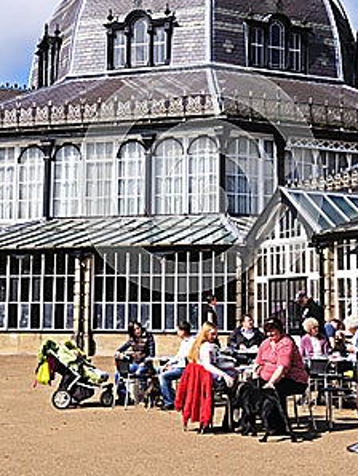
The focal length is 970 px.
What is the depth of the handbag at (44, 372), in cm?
1404.7
